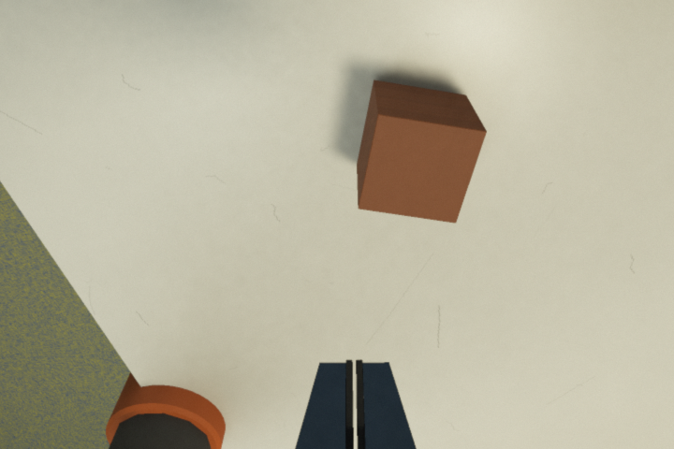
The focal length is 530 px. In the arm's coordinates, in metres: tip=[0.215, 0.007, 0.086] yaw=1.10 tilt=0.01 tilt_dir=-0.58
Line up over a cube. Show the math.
Cube: at (417, 152)
Spot straight below the gripper: (351, 112)
Error right in the picture ~ 0.030 m
Error up in the picture ~ 0.000 m
Picture right, in the arm's axes = (cos(yaw), sin(yaw)) = (cos(1.10), sin(1.10)) = (0.454, 0.891)
Picture up, in the arm's axes = (-sin(yaw), cos(yaw)) = (-0.891, 0.454)
Move = error right * picture right + error up * picture up = 0.030 * (0.454, 0.891) + 0.000 * (-0.891, 0.454) = (0.014, 0.027) m
New position = tip + move = (0.215, 0.007) + (0.014, 0.027) = (0.229, 0.034) m
Distance to move = sqrt(0.014**2 + 0.027**2) = 0.030 m
Lined up already (within 0.02 m)? 0.030 >= 0.02, so no
